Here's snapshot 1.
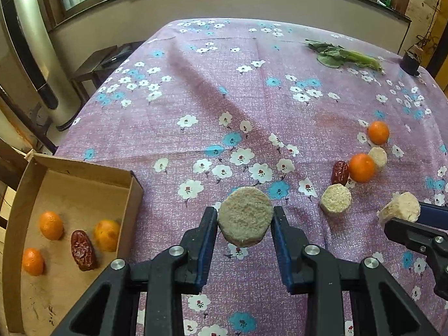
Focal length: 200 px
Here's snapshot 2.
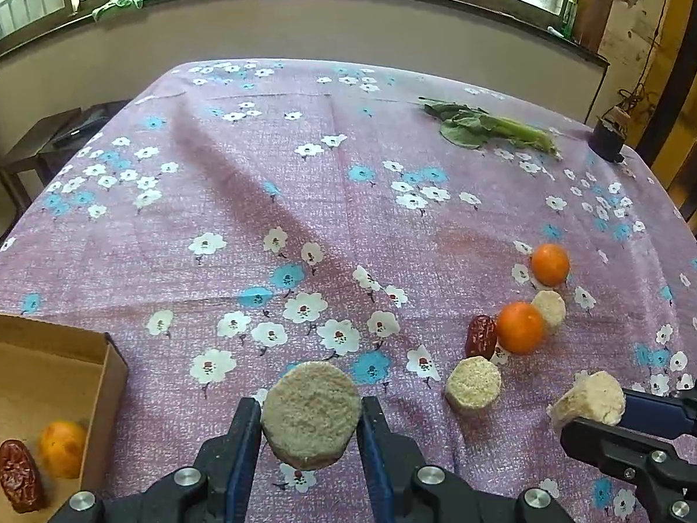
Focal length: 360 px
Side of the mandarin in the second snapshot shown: right.
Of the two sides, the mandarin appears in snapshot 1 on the right.
